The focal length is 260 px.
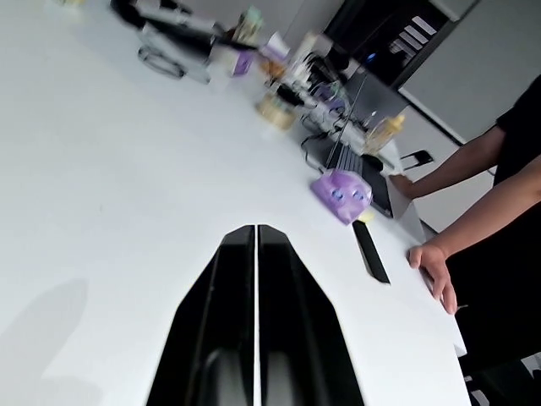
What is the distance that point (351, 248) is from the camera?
1.657ft

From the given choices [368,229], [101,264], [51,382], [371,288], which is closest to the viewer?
[51,382]

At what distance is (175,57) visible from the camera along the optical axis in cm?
66.1

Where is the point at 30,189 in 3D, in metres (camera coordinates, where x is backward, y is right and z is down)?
(-0.248, -0.225, -0.028)

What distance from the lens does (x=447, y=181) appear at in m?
0.878

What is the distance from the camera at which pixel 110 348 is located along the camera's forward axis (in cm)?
20.0

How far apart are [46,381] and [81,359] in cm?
2.3

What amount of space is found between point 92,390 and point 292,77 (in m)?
1.259

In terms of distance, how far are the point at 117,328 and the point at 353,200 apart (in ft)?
1.523

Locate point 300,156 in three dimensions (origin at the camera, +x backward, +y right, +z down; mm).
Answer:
(-685, 99, -165)

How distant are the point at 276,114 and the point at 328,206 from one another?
1.037ft

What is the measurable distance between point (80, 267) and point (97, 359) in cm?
8.0

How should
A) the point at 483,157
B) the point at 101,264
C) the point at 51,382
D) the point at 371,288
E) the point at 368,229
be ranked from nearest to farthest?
the point at 51,382 < the point at 101,264 < the point at 371,288 < the point at 368,229 < the point at 483,157

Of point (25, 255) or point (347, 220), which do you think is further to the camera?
point (347, 220)

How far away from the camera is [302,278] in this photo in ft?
0.226

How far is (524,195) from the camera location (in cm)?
55.5

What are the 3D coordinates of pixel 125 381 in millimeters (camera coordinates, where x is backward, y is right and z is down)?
(-192, -103, 122)

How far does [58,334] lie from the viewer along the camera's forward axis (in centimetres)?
18.9

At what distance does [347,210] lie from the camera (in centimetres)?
54.0

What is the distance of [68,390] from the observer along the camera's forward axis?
0.172 metres

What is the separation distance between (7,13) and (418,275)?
94.2cm

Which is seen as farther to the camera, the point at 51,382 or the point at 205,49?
the point at 205,49
